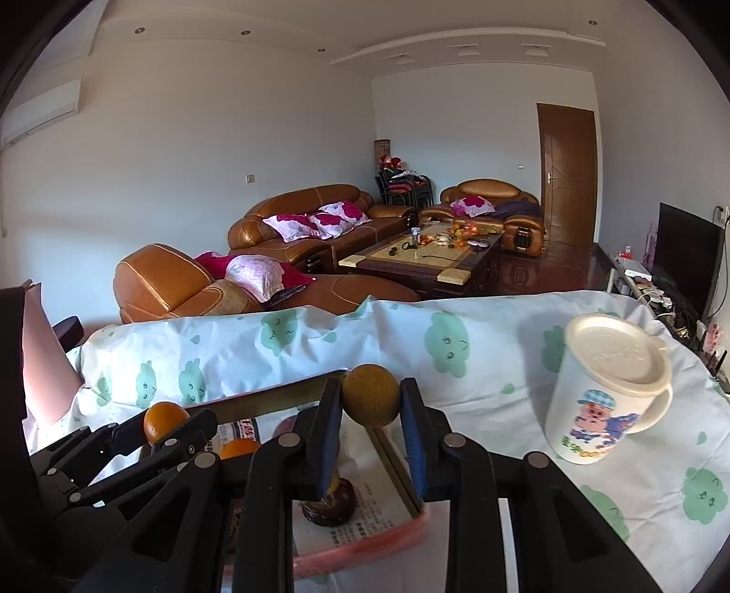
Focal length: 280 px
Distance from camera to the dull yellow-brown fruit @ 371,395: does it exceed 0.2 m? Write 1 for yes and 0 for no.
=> 0
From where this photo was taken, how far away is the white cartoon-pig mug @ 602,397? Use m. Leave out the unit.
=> 0.12
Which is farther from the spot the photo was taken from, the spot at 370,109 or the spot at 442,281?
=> spot at 370,109
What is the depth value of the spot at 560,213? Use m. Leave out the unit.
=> 3.19
